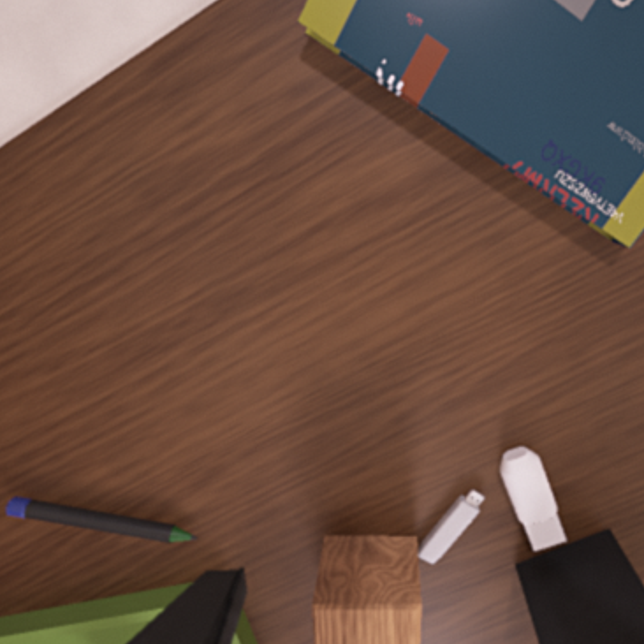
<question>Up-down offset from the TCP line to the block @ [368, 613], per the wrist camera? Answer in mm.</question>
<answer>Shift 113 mm down to line up.</answer>
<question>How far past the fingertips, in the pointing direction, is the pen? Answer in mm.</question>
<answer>About 136 mm along the axis.</answer>
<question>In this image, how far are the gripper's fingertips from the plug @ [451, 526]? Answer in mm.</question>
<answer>Close to 168 mm.</answer>
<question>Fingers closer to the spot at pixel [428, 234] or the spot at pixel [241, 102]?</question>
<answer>The nearer one: the spot at pixel [428, 234].</answer>
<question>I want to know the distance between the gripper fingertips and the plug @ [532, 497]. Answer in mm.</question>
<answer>That's about 155 mm.</answer>
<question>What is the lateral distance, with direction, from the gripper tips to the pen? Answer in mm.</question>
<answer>166 mm to the left, roughly.</answer>
